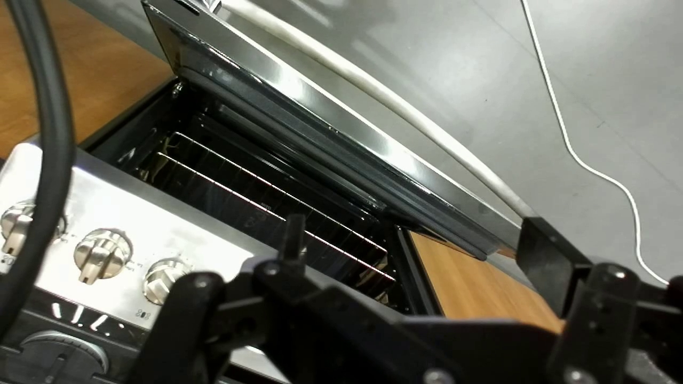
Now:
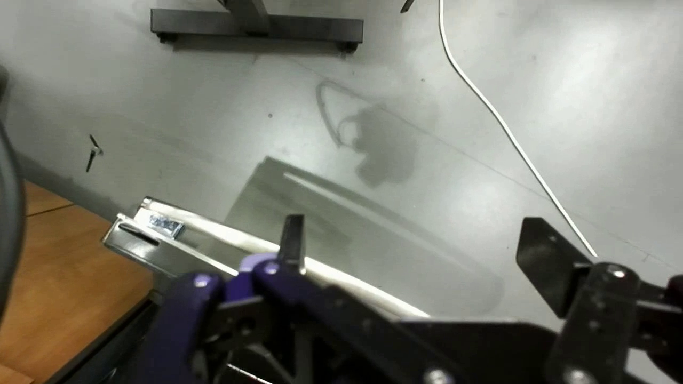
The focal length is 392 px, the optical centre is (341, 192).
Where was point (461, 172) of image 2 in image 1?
[462, 17]
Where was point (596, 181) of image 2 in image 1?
[586, 47]
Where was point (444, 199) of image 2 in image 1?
[440, 44]
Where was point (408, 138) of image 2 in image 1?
out of view
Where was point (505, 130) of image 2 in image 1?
out of view
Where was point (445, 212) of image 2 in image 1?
[438, 58]
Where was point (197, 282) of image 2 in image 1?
on the gripper
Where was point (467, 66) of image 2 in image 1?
out of view
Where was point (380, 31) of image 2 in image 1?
out of view
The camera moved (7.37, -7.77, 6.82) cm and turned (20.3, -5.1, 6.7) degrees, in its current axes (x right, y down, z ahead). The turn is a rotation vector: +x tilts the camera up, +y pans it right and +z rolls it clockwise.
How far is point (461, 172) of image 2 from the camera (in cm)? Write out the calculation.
Match in image 1: (462, 17)
Lens distortion: small
Corrected for the turn = (462, 17) rotated by (-20.3, 5.1, -6.7) degrees = (476, 150)
Parallax in y = 150 - 172 = -22 px
Pixels from centre = 150 - 192 = -42 px
Depth = (focal length * move down - pixels from centre * move ahead) / parallax = (392 * (-7.77) - (-42) * 6.82) / (-22) = (-3045.84 - (-286.44)) / (-22) = -2759.4 / (-22) = 125.4 cm
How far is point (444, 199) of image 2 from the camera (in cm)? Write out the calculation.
Match in image 1: (440, 44)
Lens distortion: small
Corrected for the turn = (440, 44) rotated by (-20.3, 5.1, -6.7) degrees = (460, 176)
Parallax in y = 176 - 199 = -23 px
Pixels from centre = 176 - 192 = -16 px
Depth = (focal length * move down - pixels from centre * move ahead) / parallax = (392 * (-7.77) - (-16) * 6.82) / (-23) = (-3045.84 - (-109.12)) / (-23) = -2936.72 / (-23) = 127.7 cm
